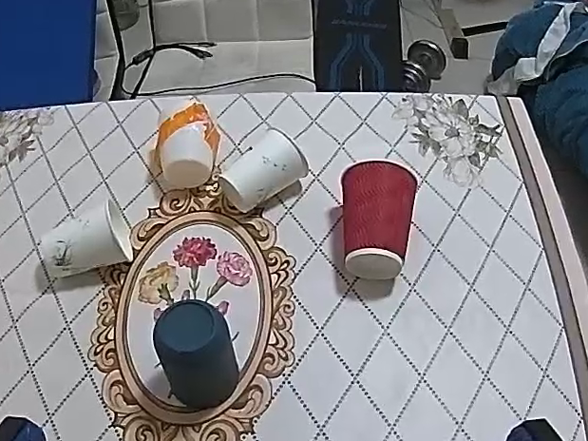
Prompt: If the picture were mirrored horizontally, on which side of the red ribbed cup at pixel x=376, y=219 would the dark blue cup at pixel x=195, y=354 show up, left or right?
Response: right

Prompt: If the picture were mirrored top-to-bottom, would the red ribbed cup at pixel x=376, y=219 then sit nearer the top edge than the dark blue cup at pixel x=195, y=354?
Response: no

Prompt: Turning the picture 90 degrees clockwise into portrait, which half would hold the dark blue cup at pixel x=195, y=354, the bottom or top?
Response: top

